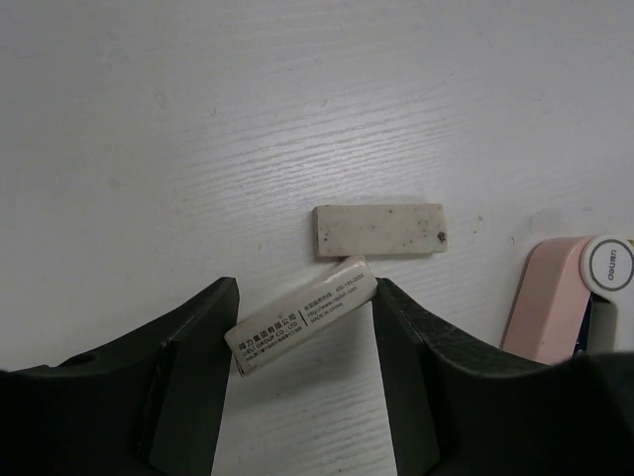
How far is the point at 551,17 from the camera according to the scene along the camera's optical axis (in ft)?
0.610

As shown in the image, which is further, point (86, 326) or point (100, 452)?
point (86, 326)

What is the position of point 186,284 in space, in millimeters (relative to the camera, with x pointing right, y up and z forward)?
(-53, -16, 154)

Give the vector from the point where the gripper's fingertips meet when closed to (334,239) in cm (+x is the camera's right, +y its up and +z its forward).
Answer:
(1.2, 1.8, 0.5)

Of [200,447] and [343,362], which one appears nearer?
[200,447]

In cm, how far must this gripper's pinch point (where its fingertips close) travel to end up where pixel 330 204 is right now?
3.7

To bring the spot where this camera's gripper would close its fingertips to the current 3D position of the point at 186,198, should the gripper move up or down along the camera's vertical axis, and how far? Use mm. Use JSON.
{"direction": "up", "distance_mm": 34}

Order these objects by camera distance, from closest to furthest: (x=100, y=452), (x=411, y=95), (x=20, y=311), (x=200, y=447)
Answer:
(x=100, y=452)
(x=200, y=447)
(x=20, y=311)
(x=411, y=95)

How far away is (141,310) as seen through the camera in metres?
0.151

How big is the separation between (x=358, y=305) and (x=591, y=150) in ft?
0.480

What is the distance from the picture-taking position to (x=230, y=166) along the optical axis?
158mm

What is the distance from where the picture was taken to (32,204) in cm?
14.6

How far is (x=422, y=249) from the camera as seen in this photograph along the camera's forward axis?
158 mm

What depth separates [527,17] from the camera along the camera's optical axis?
18.4 cm

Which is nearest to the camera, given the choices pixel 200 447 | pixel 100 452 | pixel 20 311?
pixel 100 452

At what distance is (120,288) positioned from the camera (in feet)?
0.492

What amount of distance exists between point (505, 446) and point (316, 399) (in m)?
0.119

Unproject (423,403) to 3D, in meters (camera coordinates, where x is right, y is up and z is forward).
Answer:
(0.021, -0.032, 0.077)

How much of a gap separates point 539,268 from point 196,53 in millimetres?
172

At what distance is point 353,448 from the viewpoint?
0.162 m

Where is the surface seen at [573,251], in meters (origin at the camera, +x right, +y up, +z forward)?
(0.103, -0.003, 0.156)

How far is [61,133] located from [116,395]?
12.9 centimetres

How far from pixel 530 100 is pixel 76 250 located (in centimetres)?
20.9

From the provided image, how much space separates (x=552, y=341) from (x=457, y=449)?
11.2 centimetres

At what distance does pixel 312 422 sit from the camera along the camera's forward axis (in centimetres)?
16.0

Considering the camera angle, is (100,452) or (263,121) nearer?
(100,452)

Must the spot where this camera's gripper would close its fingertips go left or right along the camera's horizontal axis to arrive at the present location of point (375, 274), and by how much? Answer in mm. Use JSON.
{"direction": "right", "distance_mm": 30}
